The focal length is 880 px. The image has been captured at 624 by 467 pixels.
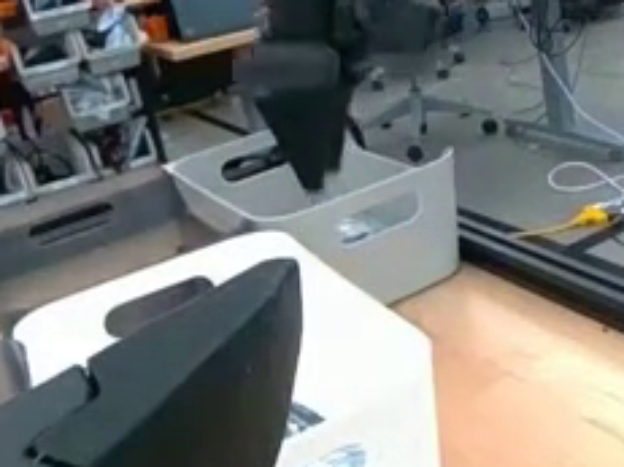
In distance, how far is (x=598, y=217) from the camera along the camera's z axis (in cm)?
245.9

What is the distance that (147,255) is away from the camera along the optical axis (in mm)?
659

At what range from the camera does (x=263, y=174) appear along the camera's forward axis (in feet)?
2.282

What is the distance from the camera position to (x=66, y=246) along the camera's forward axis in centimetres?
64.0

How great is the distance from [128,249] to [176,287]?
195mm

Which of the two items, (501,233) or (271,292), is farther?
(501,233)

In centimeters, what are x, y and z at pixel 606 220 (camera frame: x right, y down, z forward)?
(84.9, -3.5, 242.8)

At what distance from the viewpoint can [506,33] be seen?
417.2 cm

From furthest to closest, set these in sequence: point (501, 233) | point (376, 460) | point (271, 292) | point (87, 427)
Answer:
1. point (501, 233)
2. point (376, 460)
3. point (271, 292)
4. point (87, 427)

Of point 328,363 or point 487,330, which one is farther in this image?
point 487,330

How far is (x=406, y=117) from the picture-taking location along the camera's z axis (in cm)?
360.7

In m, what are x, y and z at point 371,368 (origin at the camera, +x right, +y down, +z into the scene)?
(0.024, 0.051, 0.339)

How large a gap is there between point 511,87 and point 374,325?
11.103ft

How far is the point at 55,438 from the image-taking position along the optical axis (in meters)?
0.067

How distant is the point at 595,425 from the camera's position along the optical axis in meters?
0.403

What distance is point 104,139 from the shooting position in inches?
91.48

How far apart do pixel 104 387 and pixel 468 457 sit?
0.355 metres

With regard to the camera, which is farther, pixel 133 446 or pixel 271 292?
pixel 271 292

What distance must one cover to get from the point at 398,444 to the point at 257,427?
0.249 m

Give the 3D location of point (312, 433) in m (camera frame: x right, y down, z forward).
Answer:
(0.002, 0.069, 0.317)

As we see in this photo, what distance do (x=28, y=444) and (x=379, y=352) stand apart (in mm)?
283

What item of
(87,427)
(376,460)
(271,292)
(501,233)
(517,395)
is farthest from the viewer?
(501,233)

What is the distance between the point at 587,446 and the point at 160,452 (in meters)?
0.355
